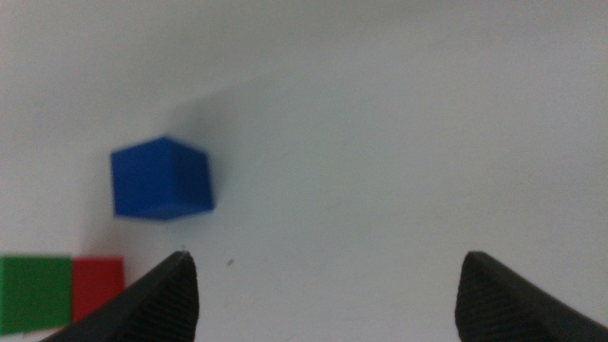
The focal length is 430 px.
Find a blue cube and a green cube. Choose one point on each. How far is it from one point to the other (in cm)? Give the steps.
Blue cube: at (160, 178), depth ≈ 29.7 cm
Green cube: at (33, 291), depth ≈ 26.1 cm
Offset in the image plane ≈ 9.4 cm
Depth offset = 29.7 - 26.1 = 3.6 cm
Straight-line distance = √(offset in the image plane² + depth offset²) = √(9.4² + 3.6²) = 10.1 cm
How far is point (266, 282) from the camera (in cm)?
30.8
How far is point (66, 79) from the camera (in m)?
0.434
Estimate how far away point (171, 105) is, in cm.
37.6
